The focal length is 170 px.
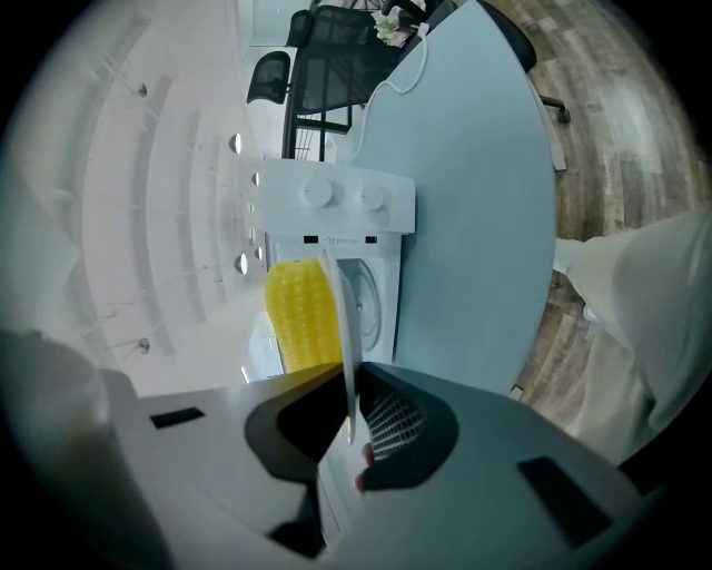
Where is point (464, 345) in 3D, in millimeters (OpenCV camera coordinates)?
(157, 92, 212)

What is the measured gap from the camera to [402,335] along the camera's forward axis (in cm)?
35.2

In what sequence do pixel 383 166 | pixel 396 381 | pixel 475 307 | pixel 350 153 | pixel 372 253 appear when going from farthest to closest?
1. pixel 350 153
2. pixel 383 166
3. pixel 372 253
4. pixel 475 307
5. pixel 396 381

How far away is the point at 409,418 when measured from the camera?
0.06 m

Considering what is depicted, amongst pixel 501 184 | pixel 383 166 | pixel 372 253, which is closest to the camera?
pixel 501 184

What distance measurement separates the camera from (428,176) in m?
0.24

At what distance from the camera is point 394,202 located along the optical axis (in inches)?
9.81

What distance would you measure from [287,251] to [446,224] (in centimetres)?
24.1

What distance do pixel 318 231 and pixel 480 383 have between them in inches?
12.57

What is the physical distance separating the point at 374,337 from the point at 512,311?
0.28m

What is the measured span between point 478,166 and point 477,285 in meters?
0.15

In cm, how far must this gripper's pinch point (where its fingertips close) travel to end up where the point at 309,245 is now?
18.9

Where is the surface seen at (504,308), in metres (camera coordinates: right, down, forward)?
(0.173, 0.031, 0.159)

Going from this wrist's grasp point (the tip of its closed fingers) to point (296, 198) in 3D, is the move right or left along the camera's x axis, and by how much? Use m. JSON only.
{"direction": "left", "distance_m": 0.072}

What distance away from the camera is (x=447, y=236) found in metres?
0.23

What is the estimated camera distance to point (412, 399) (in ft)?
0.20

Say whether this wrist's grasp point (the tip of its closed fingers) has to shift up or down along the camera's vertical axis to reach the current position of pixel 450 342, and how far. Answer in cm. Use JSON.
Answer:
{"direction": "down", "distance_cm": 4.2}

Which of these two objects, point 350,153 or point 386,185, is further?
point 350,153

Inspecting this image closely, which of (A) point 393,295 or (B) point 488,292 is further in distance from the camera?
(A) point 393,295

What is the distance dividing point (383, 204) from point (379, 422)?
0.26 m

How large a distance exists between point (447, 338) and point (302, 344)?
0.762 feet

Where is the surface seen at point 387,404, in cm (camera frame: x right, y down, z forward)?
(1.6, 6.4, 7.5)

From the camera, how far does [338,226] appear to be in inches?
9.45

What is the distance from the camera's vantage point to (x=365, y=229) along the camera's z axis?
25.6cm

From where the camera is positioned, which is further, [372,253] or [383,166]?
[383,166]

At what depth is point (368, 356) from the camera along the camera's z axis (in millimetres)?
412

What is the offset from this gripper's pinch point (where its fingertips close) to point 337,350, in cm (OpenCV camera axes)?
(-0.5, -0.9, -0.2)
